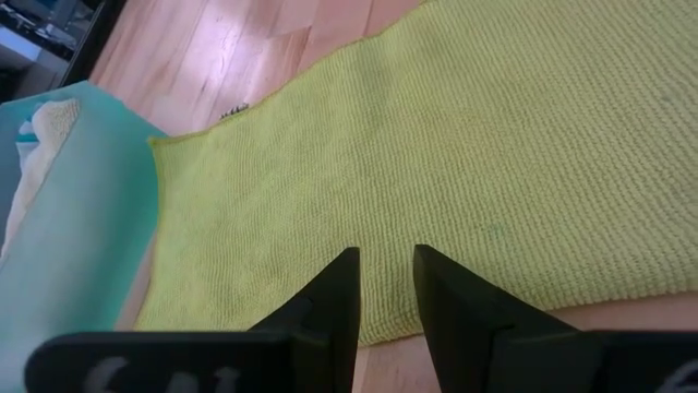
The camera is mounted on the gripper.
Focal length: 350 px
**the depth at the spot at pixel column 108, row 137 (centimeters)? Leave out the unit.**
20.9

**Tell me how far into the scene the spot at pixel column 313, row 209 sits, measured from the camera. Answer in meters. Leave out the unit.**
0.162

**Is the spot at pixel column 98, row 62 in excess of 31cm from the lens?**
Yes

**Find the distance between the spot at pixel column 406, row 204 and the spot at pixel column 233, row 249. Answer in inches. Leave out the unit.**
3.9

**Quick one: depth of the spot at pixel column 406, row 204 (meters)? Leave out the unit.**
0.137

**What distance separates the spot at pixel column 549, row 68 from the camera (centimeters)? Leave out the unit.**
12.7

